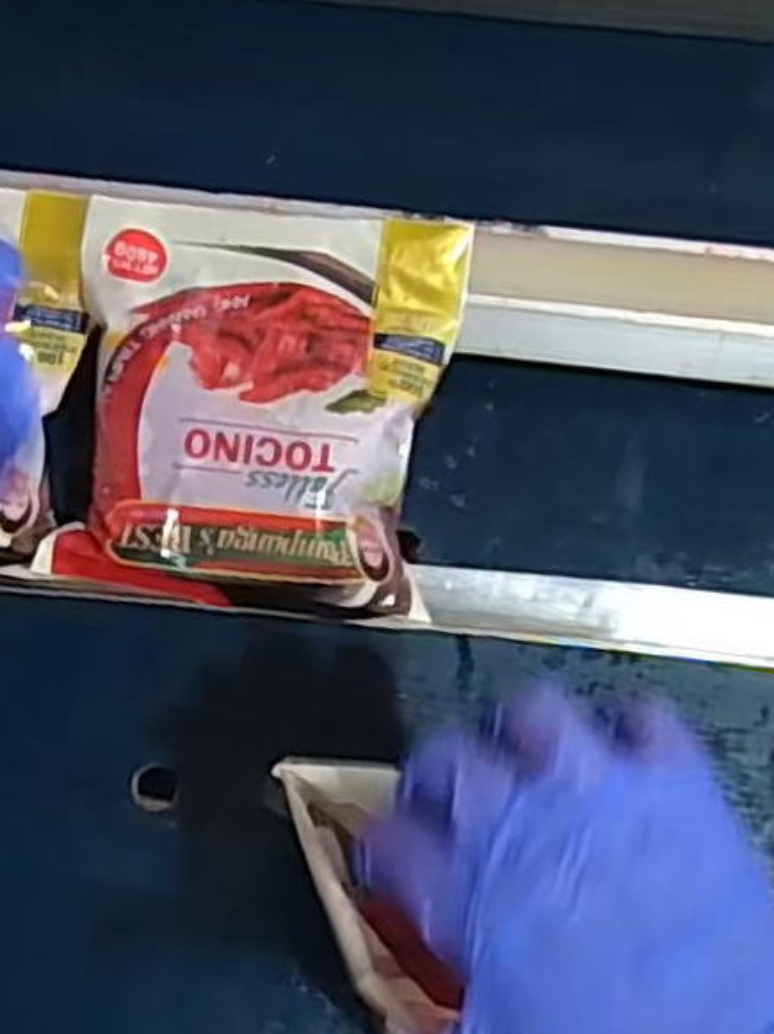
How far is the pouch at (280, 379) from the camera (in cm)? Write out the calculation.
Opposite edges: (277, 212), (219, 585)
Actual size ≈ 14.3 cm
Size in pixels = √((277 − 219)² + (585 − 212)²) = 377 px
Focal length ≈ 1170 px
Depth = focal length × actual size / size in pixels = 1170 × 14.3 / 377 = 44.4 cm
